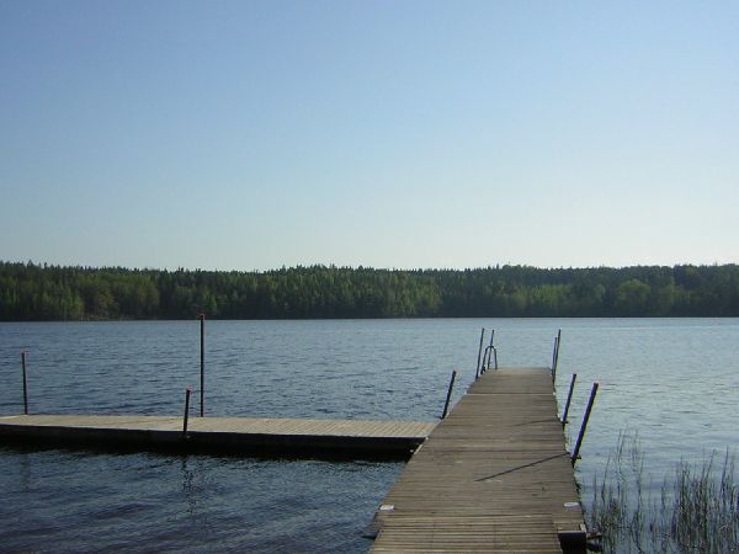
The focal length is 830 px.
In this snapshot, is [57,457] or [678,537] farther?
[57,457]

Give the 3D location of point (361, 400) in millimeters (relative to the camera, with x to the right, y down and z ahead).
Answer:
(-317, 4885, 32529)

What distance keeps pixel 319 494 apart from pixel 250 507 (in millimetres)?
1463

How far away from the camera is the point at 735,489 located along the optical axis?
52.7 ft

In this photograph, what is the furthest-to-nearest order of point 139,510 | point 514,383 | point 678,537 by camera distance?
point 514,383 → point 139,510 → point 678,537

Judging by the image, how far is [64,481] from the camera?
17.6 m

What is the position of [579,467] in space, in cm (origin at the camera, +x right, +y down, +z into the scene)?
(490, 445, 1932)

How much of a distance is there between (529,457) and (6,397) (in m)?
27.3

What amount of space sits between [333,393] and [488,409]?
1493 centimetres

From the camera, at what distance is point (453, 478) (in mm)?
12803

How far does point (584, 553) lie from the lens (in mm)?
10709

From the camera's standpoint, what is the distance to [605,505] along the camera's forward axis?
14442 mm

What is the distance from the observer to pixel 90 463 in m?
19.2

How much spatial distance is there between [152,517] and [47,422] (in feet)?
27.6

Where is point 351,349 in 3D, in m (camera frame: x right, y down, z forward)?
(-1.59, 6.41, 73.30)

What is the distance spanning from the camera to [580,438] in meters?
16.6

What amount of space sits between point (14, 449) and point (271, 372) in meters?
26.0

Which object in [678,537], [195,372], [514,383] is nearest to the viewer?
[678,537]

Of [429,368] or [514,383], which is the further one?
[429,368]

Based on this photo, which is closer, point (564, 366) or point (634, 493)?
point (634, 493)

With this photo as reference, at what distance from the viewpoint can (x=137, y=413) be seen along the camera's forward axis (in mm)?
28931

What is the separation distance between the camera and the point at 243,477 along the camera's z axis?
58.6ft

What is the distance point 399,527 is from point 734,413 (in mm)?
22612
